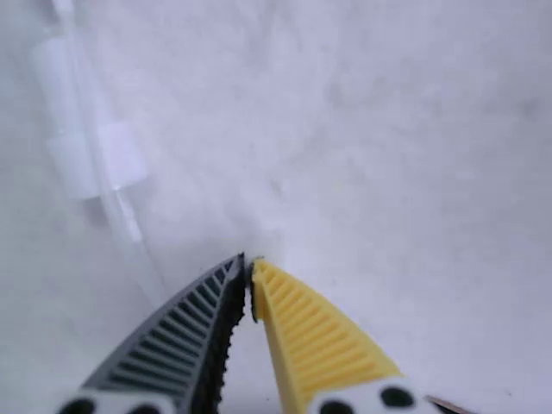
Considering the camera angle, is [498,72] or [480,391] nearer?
[498,72]

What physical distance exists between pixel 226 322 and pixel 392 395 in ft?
0.149

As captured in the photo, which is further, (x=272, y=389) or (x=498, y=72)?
(x=272, y=389)

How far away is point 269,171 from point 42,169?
0.073 meters

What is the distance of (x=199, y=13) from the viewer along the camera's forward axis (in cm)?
11.0

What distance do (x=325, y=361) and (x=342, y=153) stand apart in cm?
6.2

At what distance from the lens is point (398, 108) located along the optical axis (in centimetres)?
11.6

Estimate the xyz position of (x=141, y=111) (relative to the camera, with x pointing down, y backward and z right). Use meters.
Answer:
(-0.029, -0.119, -0.041)

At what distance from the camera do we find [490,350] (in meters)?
0.142

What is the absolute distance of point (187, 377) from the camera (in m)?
0.080

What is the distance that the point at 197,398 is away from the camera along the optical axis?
0.251 ft

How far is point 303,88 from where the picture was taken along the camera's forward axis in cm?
11.5

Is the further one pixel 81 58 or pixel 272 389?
pixel 272 389

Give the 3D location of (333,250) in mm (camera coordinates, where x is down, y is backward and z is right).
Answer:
(14, -132, 19)

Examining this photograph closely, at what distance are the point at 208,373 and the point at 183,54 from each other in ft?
0.284

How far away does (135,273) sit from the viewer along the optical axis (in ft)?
0.451

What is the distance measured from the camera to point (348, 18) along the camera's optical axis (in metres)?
0.109

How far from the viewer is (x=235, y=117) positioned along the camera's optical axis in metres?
0.118

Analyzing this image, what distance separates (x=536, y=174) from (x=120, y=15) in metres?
0.133

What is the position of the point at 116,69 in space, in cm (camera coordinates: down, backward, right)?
(-4.1, -11.6, -4.8)

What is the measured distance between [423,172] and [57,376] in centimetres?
15.7
